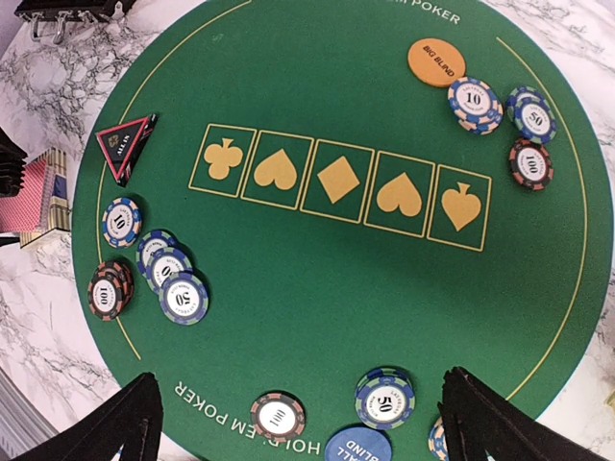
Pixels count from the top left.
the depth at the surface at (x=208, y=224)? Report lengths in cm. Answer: 24.1
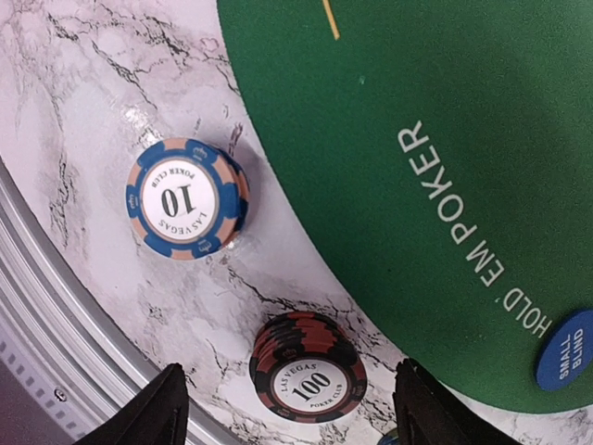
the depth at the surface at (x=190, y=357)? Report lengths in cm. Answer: 12.9
